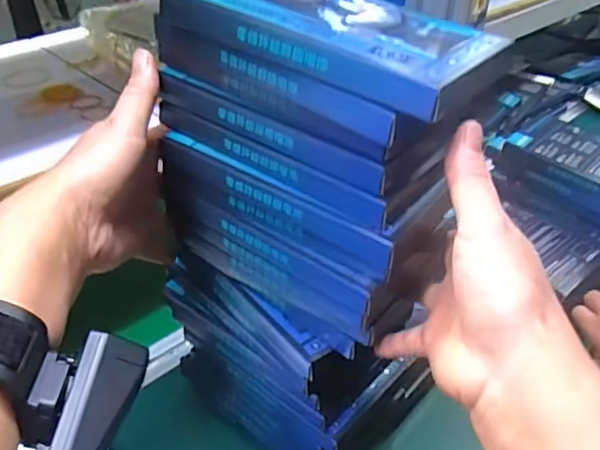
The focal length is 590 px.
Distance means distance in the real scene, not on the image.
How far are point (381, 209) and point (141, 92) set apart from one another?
158 mm

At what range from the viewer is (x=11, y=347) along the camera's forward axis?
24.6 centimetres

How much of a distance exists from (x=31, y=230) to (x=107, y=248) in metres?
0.050

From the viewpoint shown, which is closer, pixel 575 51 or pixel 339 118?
pixel 339 118

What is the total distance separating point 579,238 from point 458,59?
0.423 m

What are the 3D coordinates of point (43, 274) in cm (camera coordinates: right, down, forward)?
(-12.3, 2.4, 28.4)

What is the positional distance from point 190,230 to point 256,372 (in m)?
0.126

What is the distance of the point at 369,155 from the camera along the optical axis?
0.291 metres

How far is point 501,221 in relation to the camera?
257mm

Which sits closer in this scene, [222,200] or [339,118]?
[339,118]

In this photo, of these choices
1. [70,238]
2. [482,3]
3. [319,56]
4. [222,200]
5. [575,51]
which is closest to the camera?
[319,56]

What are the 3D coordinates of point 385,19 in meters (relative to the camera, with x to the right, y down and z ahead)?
(0.045, -0.109, 0.313)

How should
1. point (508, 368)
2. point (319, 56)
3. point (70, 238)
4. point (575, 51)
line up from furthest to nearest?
1. point (575, 51)
2. point (70, 238)
3. point (319, 56)
4. point (508, 368)

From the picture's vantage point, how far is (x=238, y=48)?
11.88 inches

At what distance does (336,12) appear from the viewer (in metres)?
0.314

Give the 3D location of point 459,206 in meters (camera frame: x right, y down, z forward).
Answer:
(0.073, -0.008, 0.266)

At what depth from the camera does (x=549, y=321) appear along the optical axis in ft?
0.777

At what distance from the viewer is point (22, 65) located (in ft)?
1.927

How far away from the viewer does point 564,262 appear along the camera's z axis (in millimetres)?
589

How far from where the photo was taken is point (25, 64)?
1.931ft

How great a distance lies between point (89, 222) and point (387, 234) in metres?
0.160

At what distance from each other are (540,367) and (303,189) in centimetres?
15.4
